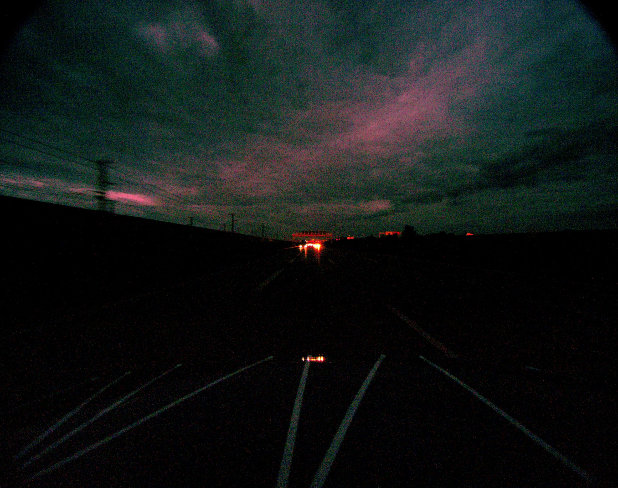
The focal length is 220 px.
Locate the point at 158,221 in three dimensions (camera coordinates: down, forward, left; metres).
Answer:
(-3.54, 30.31, 21.22)

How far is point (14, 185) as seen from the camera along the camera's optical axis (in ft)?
84.7

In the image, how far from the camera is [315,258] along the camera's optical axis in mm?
24741

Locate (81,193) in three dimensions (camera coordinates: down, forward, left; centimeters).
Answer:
(-701, 2901, 3059)

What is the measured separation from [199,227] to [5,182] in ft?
72.2

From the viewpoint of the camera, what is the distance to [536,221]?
3463 centimetres

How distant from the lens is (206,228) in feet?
146

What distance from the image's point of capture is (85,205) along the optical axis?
104 feet

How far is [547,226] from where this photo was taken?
33951 mm

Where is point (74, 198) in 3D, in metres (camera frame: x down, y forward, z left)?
(-7.01, 31.56, 34.37)

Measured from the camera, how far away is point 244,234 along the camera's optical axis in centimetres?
7002

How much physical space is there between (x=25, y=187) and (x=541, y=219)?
72.0m

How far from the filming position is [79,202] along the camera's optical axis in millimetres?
31499

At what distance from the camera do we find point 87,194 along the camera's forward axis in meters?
31.5
